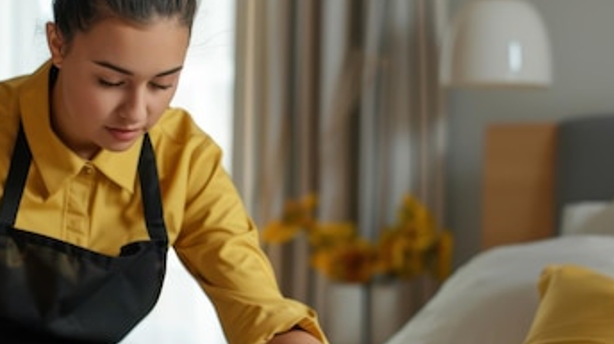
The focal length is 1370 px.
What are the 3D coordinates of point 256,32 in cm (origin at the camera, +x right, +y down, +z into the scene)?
(-14, -37, 369)

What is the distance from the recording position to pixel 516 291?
248cm

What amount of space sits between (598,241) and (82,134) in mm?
1220

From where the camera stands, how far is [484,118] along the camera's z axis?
3541 mm

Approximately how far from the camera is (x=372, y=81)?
3.49 metres

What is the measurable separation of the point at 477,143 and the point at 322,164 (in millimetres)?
409

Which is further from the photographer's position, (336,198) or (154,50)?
(336,198)

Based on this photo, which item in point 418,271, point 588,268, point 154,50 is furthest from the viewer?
point 418,271

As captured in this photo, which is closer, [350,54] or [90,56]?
[90,56]

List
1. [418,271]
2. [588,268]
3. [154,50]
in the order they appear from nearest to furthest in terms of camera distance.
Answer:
[154,50] → [588,268] → [418,271]

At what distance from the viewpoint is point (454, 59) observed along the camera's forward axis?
317 centimetres

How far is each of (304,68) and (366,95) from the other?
0.19 meters

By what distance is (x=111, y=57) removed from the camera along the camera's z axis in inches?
65.3

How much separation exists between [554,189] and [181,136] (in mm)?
1565

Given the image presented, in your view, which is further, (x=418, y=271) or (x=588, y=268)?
(x=418, y=271)

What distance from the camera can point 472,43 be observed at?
10.3 feet

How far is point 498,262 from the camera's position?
266 cm

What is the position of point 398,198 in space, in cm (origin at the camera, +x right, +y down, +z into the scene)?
(23, 7, 347)

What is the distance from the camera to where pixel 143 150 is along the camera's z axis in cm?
187

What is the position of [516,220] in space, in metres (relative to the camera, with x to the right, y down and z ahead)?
(0.51, 0.12, 3.33)

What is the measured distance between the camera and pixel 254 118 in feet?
12.1

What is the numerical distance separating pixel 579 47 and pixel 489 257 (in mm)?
881

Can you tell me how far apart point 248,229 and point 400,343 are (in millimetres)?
704
